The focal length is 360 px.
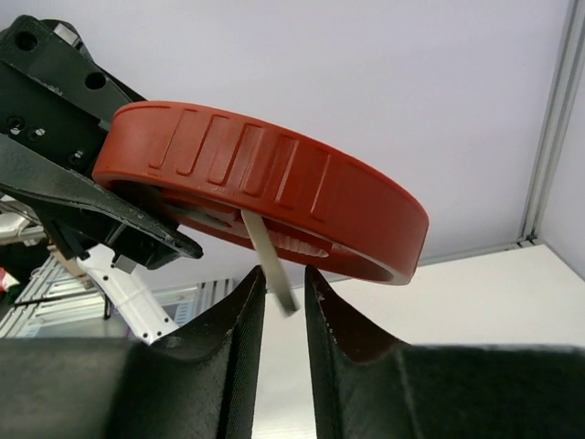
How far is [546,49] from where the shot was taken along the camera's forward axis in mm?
637

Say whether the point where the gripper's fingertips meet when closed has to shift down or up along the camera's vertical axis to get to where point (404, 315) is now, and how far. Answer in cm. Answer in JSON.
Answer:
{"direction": "down", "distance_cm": 16.3}

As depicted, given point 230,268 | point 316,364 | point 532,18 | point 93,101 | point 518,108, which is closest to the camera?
point 316,364

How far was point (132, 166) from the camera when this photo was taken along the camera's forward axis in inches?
3.45

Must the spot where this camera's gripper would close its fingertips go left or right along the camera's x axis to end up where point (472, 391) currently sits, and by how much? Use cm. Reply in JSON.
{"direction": "right", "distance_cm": 2.0}

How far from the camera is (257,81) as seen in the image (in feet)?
2.10

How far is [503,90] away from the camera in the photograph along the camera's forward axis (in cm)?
67.2

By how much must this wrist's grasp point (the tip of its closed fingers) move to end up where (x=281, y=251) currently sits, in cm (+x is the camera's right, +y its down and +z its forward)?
(-0.1, -0.6, 2.6)

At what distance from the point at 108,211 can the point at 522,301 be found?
0.77m

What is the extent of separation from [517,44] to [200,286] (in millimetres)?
820

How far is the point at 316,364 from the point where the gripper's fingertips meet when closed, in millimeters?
69

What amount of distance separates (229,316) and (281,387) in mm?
593

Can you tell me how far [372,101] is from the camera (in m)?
0.67

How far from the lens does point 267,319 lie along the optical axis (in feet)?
2.49

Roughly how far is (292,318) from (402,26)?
583 mm

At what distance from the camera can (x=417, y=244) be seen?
4.00 inches

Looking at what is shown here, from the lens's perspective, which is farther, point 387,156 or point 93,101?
point 387,156

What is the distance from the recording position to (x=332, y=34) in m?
0.60

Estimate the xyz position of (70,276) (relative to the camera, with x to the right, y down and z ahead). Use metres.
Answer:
(-0.620, 0.152, 0.993)

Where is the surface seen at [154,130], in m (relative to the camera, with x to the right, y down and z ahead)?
(-0.033, -0.022, 0.086)

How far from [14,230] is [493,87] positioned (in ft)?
4.73

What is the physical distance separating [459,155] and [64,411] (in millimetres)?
814

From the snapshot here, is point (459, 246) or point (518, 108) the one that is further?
point (459, 246)

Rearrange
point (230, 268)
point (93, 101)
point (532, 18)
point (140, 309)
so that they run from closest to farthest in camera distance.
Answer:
1. point (93, 101)
2. point (140, 309)
3. point (532, 18)
4. point (230, 268)

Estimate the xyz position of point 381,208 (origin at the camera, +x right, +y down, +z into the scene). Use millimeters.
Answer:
(22, -3, 88)

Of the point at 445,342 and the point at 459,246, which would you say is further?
the point at 459,246

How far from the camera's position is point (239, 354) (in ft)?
0.22
